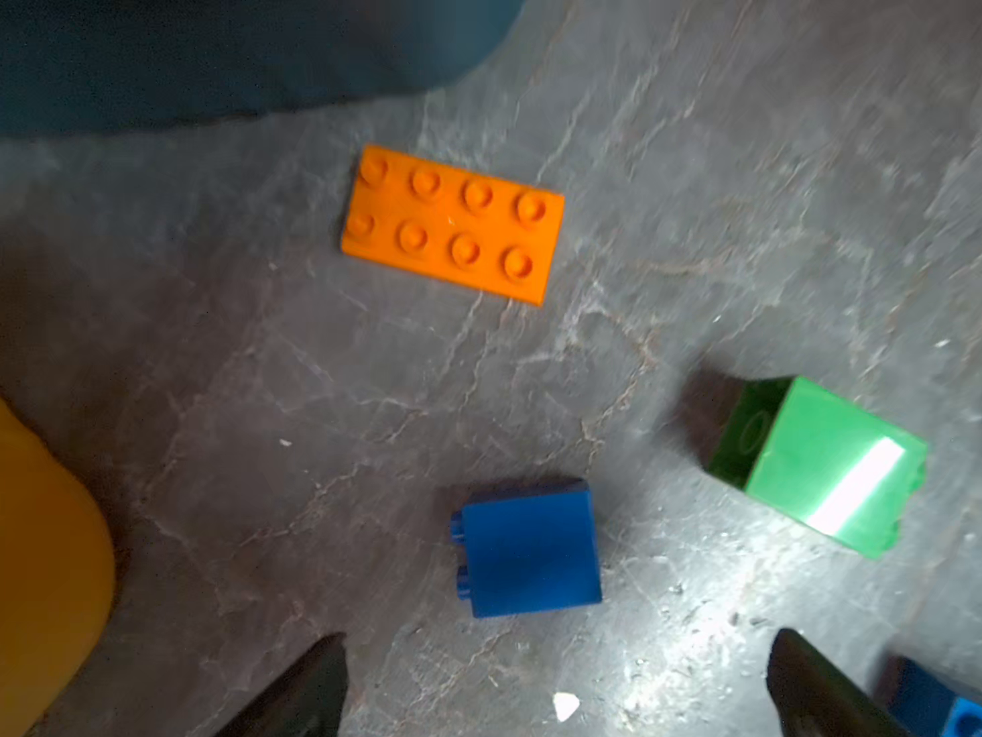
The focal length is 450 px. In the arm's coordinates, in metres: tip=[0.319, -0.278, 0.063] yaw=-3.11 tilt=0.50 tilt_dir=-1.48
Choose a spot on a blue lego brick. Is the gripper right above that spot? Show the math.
Blue lego brick: at (529, 543)
Where the gripper would land: (558, 590)
Gap right in the picture ≈ -0.009 m
Gap up in the picture ≈ 0.013 m
Picture right, in the arm's axes = (cos(yaw), sin(yaw)) = (cos(-3.11), sin(-3.11)) = (-1.000, -0.032)
Picture up, in the arm's axes = (-sin(yaw), cos(yaw)) = (0.032, -1.000)
Move = gap right * picture right + gap up * picture up = -0.009 * (-1.000, -0.032) + 0.013 * (0.032, -1.000) = (0.009, -0.013) m
New position = tip + move = (0.319, -0.278) + (0.009, -0.013) = (0.328, -0.291) m
Distance to move = sqrt(0.009^2 + (-0.013)^2) = 0.016 m
Lined up (within 0.02 m)? 0.016 < 0.02, so yes
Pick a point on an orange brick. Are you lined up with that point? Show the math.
Orange brick: at (462, 227)
Where the gripper would land: (558, 590)
Gap right in the picture ≈ -0.029 m
Gap up in the picture ≈ 0.101 m
Picture right, in the arm's axes = (cos(yaw), sin(yaw)) = (cos(-3.11), sin(-3.11)) = (-1.000, -0.032)
Picture up, in the arm's axes = (-sin(yaw), cos(yaw)) = (0.032, -1.000)
Move = gap right * picture right + gap up * picture up = -0.029 * (-1.000, -0.032) + 0.101 * (0.032, -1.000) = (0.032, -0.100) m
New position = tip + move = (0.319, -0.278) + (0.032, -0.100) = (0.351, -0.378) m
Distance to move = sqrt(0.032^2 + (-0.100)^2) = 0.105 m
Lined up (within 0.02 m)? 0.105 >= 0.02, so no
